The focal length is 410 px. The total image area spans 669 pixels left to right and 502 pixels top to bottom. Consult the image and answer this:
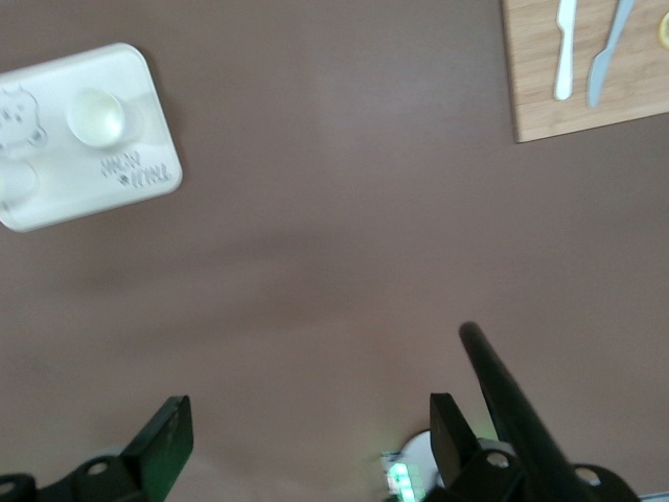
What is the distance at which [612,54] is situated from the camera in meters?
0.59

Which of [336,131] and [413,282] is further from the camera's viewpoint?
[413,282]

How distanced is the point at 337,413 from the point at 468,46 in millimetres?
646

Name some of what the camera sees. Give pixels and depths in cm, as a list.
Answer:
- tray (115,178): 63.8 cm
- cup (96,115): 60.9 cm

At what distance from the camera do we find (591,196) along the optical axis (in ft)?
2.12

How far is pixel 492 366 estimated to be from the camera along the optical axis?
0.512 ft

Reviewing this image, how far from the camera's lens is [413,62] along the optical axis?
59.9 cm

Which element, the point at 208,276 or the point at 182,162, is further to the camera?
the point at 208,276

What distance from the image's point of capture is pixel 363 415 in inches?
29.08

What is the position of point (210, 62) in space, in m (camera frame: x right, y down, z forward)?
(-0.189, -0.284, 0.600)

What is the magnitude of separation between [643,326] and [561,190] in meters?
0.29

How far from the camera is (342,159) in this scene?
0.63 m

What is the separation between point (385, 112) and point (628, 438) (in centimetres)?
74.6

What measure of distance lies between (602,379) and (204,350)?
2.341 feet

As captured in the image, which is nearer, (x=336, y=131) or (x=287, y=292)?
(x=336, y=131)

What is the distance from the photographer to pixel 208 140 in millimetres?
626

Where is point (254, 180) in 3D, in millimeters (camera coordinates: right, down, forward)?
(-131, -114, 640)

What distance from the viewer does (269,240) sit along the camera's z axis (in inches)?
26.08
